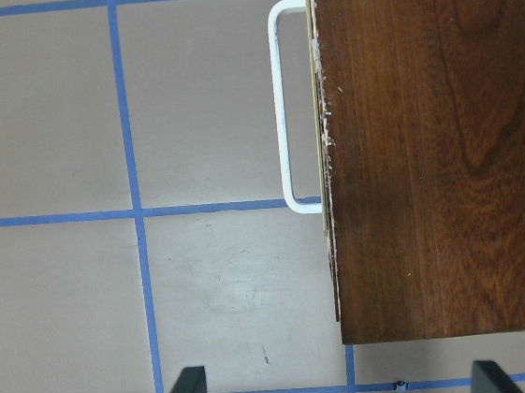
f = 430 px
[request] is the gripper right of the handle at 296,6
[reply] yes
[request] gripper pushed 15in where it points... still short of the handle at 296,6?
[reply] no
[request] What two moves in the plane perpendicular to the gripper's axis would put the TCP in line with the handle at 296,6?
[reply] 0.7in to the left and 7.8in up
